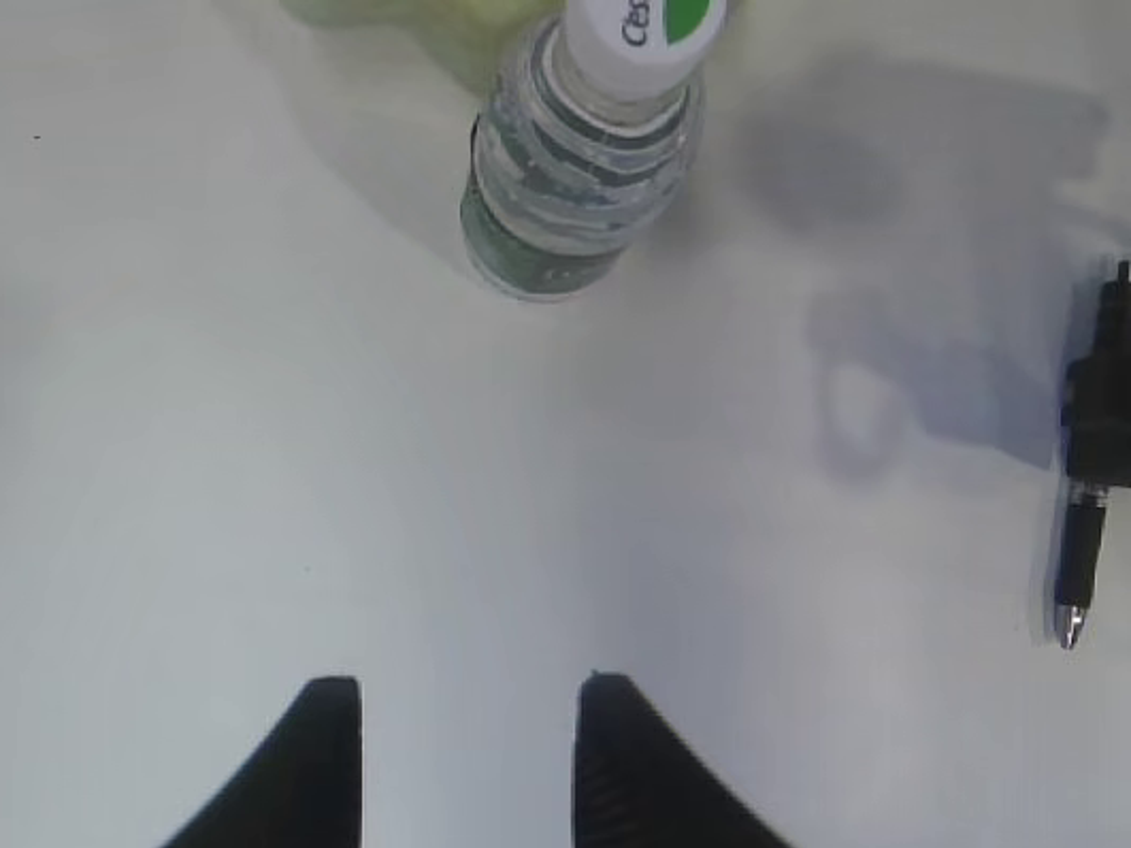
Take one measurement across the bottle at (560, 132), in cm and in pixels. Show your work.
Actual span ≈ 5.9 cm
Endpoints: (480, 113), (689, 164)
Apparent span = sqrt((689 - 480)^2 + (164 - 113)^2) = 215 px
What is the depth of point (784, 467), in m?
0.395
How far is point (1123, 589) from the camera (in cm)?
39.9
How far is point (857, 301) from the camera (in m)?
0.399
